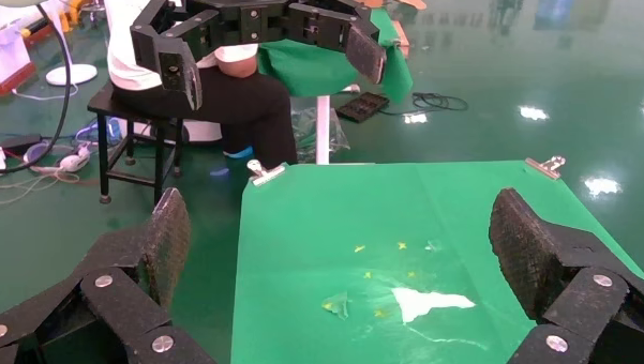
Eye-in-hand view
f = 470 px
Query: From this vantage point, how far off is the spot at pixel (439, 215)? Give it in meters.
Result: Roughly 0.811 meters.
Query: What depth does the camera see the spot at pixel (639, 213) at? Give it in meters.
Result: That's 1.961 meters.
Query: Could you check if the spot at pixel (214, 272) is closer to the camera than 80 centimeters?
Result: no
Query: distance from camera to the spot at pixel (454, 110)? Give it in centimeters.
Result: The depth is 274.4 centimeters.
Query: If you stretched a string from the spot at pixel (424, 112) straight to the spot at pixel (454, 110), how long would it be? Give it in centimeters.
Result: About 17.7 centimeters, straight-line.
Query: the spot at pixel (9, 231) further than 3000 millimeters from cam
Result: no
